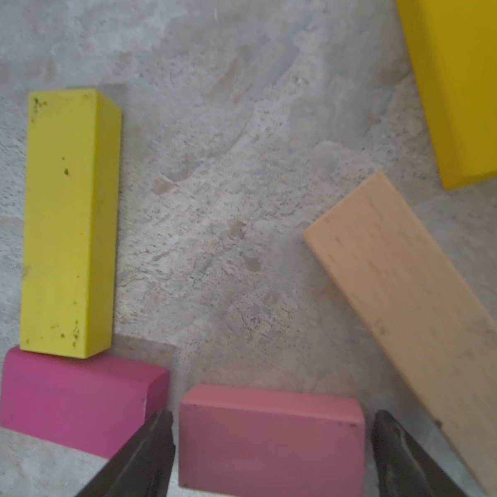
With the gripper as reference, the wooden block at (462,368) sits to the right.
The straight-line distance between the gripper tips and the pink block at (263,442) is 0.9 centimetres.
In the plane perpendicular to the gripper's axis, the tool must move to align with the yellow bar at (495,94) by 6.2 centimetres to the right and 9.2 centimetres up.
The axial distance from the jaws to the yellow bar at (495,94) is 2.7 centimetres.
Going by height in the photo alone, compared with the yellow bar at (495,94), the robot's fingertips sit lower.
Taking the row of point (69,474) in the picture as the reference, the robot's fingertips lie above it.
